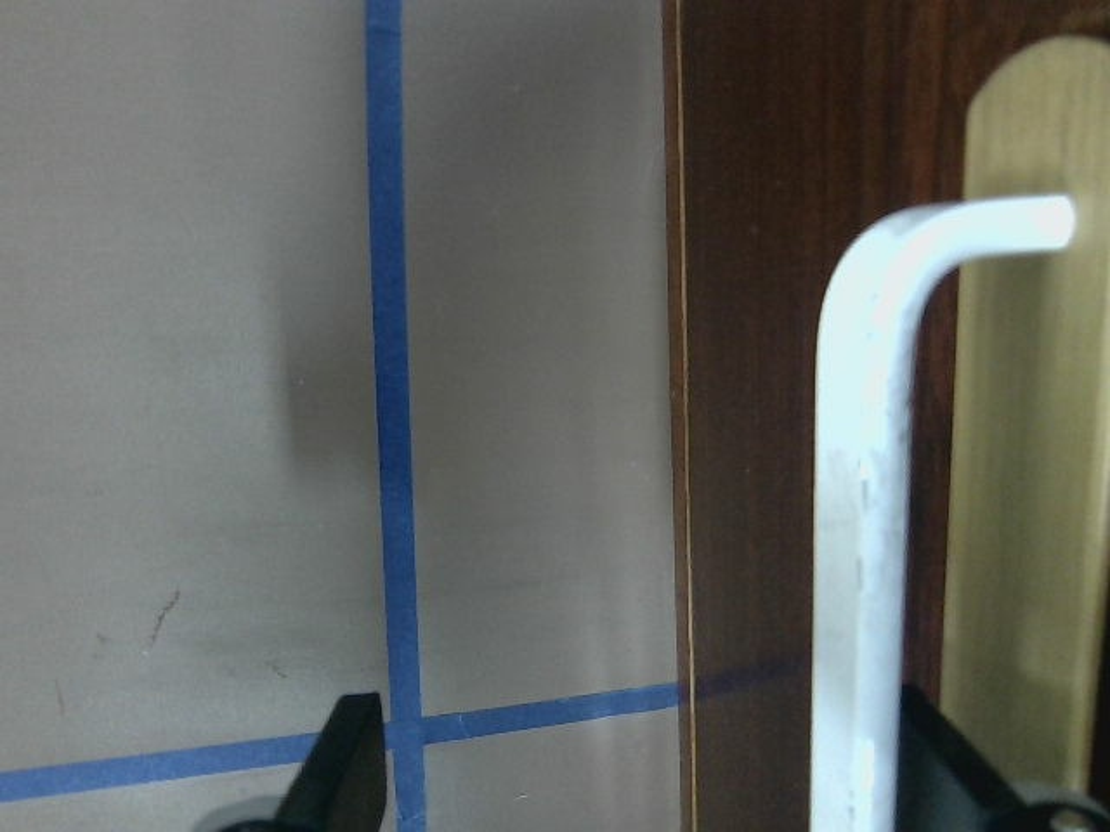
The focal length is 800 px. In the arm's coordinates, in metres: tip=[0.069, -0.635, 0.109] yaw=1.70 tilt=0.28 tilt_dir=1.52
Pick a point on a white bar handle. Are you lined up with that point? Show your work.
White bar handle: pixel (859, 520)
Where the gripper would land: (507, 540)
Error right in the image ≈ 0.021 m
Error up in the image ≈ 0.049 m
Image right, in the arm's axes = (cos(yaw), sin(yaw)) = (cos(1.70), sin(1.70)) = (-0.129, 0.992)
Image up, in the arm's axes = (-sin(yaw), cos(yaw)) = (-0.992, -0.129)
Move = error right * image right + error up * image up = 0.021 * (-0.129, 0.992) + 0.049 * (-0.992, -0.129) = (-0.051, 0.015) m
Target = tip + move = (0.069, -0.635) + (-0.051, 0.015) = (0.018, -0.620) m
Length of the move = sqrt((-0.051)^2 + 0.015^2) = 0.053 m
Lined up (within 0.02 m)? 0.053 >= 0.02, so no
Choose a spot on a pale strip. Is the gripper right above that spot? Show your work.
Pale strip: pixel (1043, 432)
Where the gripper would land: (507, 540)
Error right in the image ≈ 0.052 m
Error up in the image ≈ 0.060 m
Image right, in the arm's axes = (cos(yaw), sin(yaw)) = (cos(1.70), sin(1.70)) = (-0.129, 0.992)
Image up, in the arm's axes = (-sin(yaw), cos(yaw)) = (-0.992, -0.129)
Move = error right * image right + error up * image up = 0.052 * (-0.129, 0.992) + 0.060 * (-0.992, -0.129) = (-0.066, 0.044) m
Target = tip + move = (0.069, -0.635) + (-0.066, 0.044) = (0.003, -0.591) m
Length of the move = sqrt((-0.066)^2 + 0.044^2) = 0.079 m
Lined up (within 0.02 m)? 0.079 >= 0.02, so no
